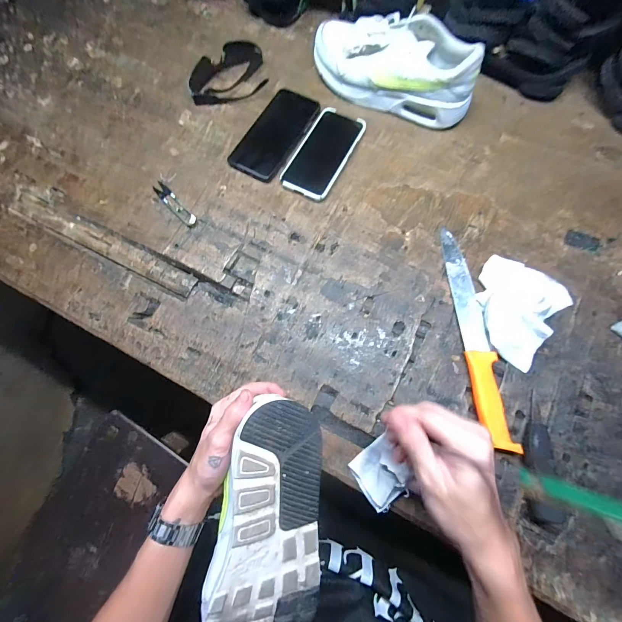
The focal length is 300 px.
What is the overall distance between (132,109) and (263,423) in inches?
23.11

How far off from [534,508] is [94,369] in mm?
1456

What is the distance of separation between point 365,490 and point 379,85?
0.570 m

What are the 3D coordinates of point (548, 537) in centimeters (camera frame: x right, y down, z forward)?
(25.4, 24.3, 32.3)

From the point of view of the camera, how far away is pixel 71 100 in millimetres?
535

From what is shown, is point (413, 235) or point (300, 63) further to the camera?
point (300, 63)

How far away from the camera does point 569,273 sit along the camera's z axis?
16.13 inches

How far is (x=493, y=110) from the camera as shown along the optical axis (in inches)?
19.43

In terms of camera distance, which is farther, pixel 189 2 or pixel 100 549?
pixel 189 2

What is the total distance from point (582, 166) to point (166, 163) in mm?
653

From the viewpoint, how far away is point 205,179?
18.62 inches

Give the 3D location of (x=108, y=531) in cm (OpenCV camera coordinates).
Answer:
(-33.1, 36.1, 49.4)

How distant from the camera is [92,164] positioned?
1.618 feet

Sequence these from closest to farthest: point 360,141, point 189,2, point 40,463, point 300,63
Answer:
point 360,141 → point 300,63 → point 189,2 → point 40,463

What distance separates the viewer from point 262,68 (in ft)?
1.769

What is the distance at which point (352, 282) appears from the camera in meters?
0.418

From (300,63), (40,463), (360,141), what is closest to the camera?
(360,141)

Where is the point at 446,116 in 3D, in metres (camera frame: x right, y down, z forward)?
(0.210, -0.300, 0.466)

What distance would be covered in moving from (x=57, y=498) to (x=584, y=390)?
2.624 ft

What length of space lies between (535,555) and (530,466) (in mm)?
88

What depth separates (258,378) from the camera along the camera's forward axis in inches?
15.12

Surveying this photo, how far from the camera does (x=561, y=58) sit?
0.461m
